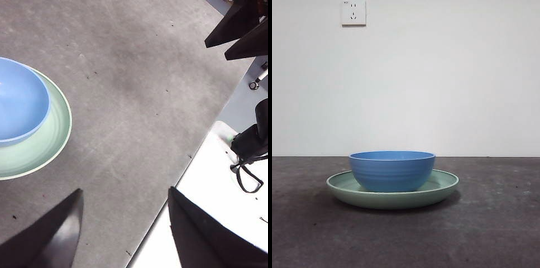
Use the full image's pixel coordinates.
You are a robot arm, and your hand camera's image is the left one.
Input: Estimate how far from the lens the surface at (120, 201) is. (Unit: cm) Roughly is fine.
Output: 38 cm
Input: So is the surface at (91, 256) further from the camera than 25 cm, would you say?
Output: yes
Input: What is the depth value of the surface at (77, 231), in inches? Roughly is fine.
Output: 4 in
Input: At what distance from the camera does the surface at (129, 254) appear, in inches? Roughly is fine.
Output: 14 in
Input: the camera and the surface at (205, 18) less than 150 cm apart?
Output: yes
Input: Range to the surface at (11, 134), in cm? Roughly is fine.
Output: 34 cm
